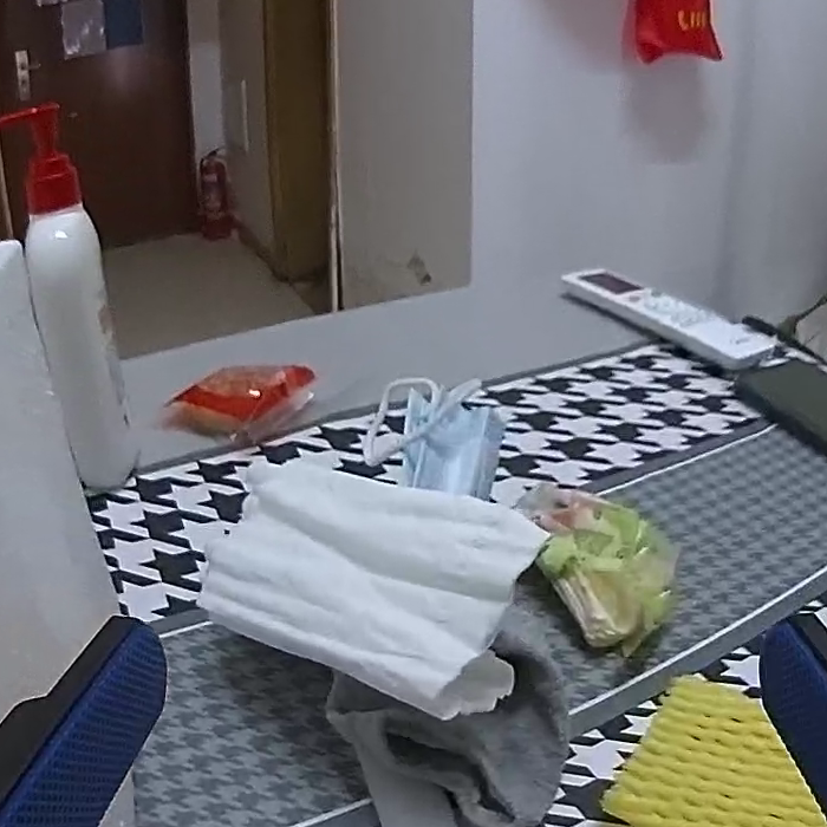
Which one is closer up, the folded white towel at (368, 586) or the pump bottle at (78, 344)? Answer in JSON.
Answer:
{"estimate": "folded white towel"}
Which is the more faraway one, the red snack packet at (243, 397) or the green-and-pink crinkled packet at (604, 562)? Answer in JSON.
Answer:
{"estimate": "red snack packet"}
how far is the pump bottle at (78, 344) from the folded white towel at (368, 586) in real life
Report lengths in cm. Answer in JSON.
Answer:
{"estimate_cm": 21.4}
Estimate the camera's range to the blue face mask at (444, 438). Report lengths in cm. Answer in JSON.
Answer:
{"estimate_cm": 25.4}
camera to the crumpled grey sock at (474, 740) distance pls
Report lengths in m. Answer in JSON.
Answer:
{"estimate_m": 0.201}
